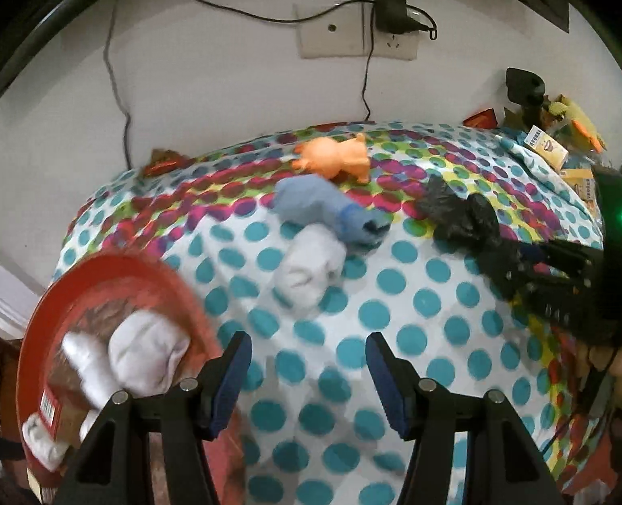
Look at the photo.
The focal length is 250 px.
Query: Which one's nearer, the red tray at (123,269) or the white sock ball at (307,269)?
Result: The white sock ball
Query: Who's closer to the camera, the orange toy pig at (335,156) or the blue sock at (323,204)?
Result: The blue sock
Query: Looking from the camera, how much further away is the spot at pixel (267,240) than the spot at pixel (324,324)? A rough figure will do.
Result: 2 in
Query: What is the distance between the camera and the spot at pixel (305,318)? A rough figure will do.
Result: 7 in
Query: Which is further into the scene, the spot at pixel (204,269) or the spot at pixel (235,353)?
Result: The spot at pixel (204,269)
